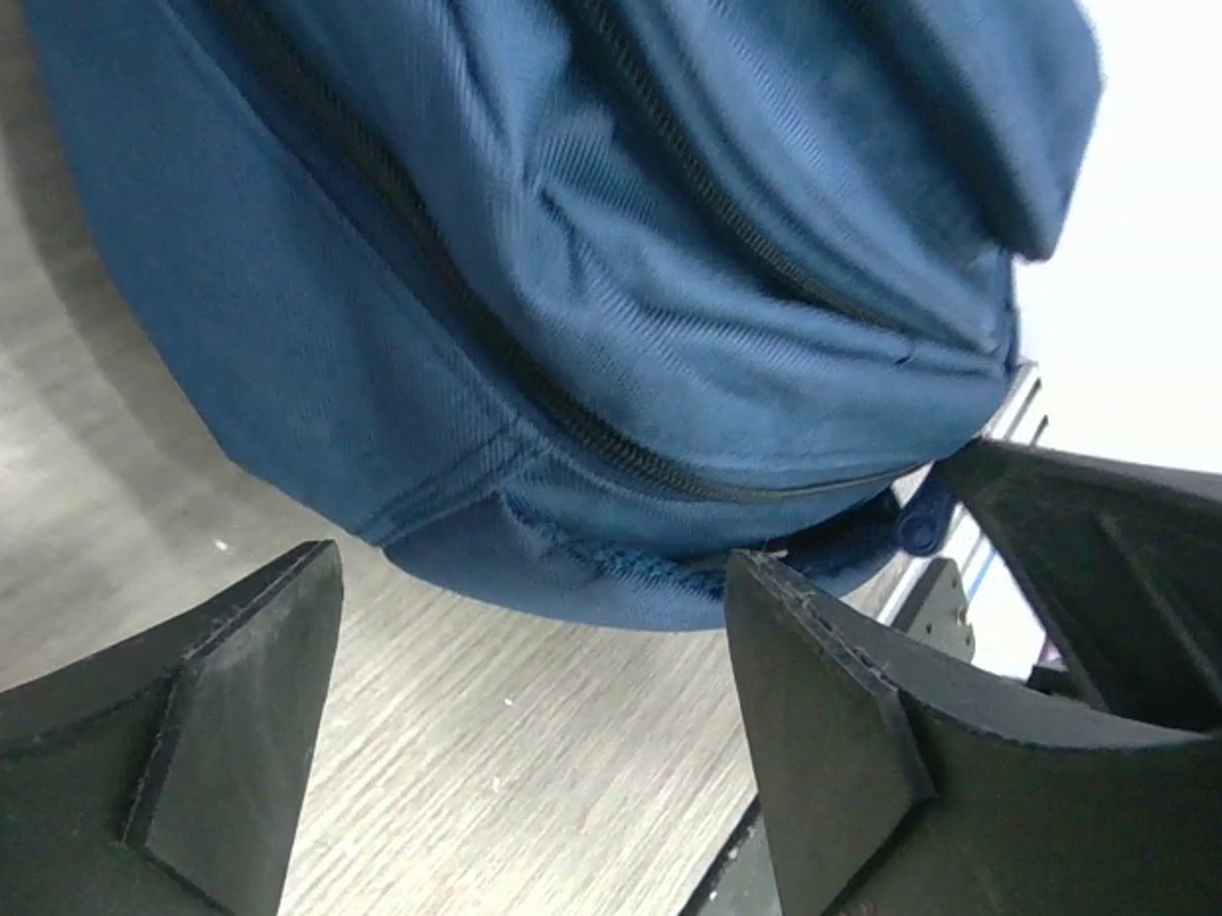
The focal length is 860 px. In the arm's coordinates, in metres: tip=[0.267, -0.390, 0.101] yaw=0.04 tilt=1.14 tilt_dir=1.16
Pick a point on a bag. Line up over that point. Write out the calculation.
Bag: at (559, 247)
Spot straight below the gripper: (520, 566)
Offset right in the picture: about -0.021 m, after correcting for the viewing angle (in raw pixels, the point is right of the landing spot)
Offset up in the picture: about 0.045 m
Picture right, in the arm's axes = (cos(yaw), sin(yaw)) = (cos(0.04), sin(0.04)) = (0.999, 0.040)
Picture up, in the arm's axes = (-sin(yaw), cos(yaw)) = (-0.040, 0.999)
Move = offset right * picture right + offset up * picture up = -0.021 * (0.999, 0.040) + 0.045 * (-0.040, 0.999) = (-0.023, 0.044) m
Goal = tip + move = (0.267, -0.390) + (-0.023, 0.044) = (0.244, -0.346) m
Distance to move = sqrt((-0.023)^2 + 0.044^2) = 0.050 m
Already lined up (within 0.02 m)? 0.050 >= 0.02, so no
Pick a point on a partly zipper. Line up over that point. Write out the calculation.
Partly zipper: at (658, 470)
Spot straight below the gripper: (520, 566)
Offset right in the picture: about 0.010 m
Offset up in the picture: about 0.016 m
Picture right, in the arm's axes = (cos(yaw), sin(yaw)) = (cos(0.04), sin(0.04)) = (0.999, 0.040)
Picture up, in the arm's axes = (-sin(yaw), cos(yaw)) = (-0.040, 0.999)
Move = offset right * picture right + offset up * picture up = 0.010 * (0.999, 0.040) + 0.016 * (-0.040, 0.999) = (0.009, 0.016) m
Goal = tip + move = (0.267, -0.390) + (0.009, 0.016) = (0.276, -0.374) m
Distance to move = sqrt(0.009^2 + 0.016^2) = 0.018 m
Already lined up (within 0.02 m)? 0.018 < 0.02, so yes
